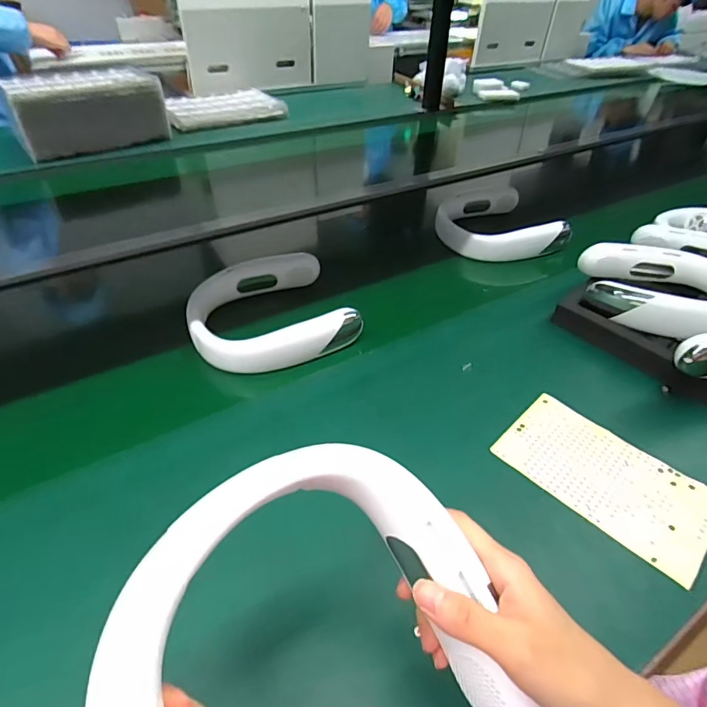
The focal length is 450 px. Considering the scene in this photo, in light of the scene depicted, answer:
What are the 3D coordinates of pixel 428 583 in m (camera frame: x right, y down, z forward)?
(0.040, 0.123, 0.240)

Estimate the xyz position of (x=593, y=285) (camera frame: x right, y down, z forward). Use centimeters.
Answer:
(32.1, -9.1, 60.4)

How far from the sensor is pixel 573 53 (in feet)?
6.67

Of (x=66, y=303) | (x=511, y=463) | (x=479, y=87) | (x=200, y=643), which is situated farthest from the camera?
(x=66, y=303)

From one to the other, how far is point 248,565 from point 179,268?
1915mm

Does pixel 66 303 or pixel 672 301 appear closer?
pixel 672 301

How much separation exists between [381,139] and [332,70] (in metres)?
0.67

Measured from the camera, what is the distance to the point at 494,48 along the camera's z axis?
1867 mm

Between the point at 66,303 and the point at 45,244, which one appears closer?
the point at 45,244

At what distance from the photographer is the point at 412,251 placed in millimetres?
1863

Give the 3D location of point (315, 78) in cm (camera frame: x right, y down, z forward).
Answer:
(-13.4, -97.4, 159.2)

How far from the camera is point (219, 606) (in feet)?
1.11

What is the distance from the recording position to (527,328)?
1.905 feet

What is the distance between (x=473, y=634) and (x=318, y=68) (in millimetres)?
1775

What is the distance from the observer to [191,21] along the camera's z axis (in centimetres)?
130.1

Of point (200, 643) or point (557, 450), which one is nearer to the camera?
point (200, 643)

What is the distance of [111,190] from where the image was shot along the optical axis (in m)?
1.16

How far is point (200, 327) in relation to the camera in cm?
55.3

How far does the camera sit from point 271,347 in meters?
0.55

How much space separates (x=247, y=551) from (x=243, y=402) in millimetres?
198

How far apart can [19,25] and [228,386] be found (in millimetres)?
1313

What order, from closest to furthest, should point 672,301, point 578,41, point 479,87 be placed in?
1. point 672,301
2. point 479,87
3. point 578,41

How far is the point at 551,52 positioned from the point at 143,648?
253.8 centimetres
